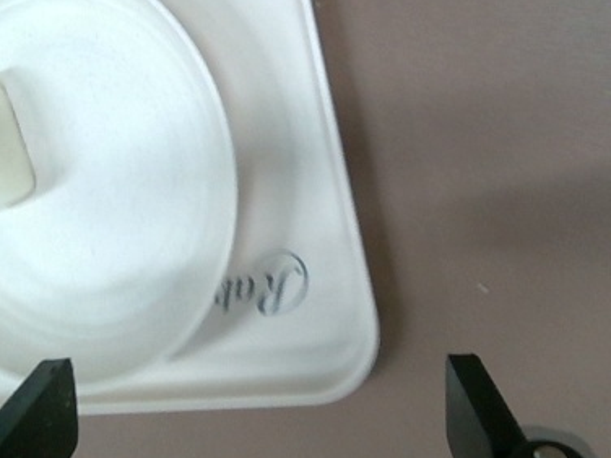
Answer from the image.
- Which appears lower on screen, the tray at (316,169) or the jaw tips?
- In the image, the jaw tips appear lower than the tray at (316,169).
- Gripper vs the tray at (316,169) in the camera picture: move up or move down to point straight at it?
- Judging by the wrist camera, the tool tip reaches alignment with the tray at (316,169) by moving up.
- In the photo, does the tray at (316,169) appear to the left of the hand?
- Nope.
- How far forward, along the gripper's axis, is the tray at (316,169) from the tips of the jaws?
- The axial distance from the jaws to the tray at (316,169) is 4.0 inches.
